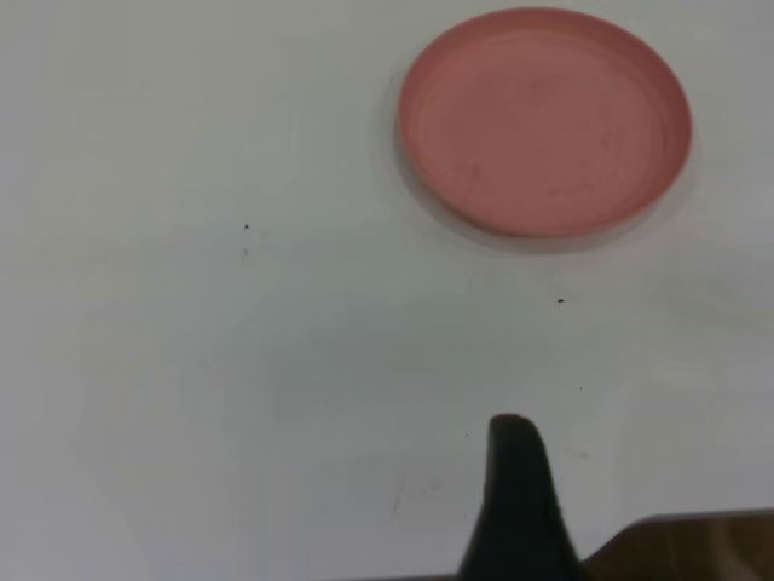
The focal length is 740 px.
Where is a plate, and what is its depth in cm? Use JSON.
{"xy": [544, 119], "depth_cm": 50.1}
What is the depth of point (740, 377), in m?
0.459
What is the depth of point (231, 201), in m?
0.488
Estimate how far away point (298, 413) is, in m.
0.442
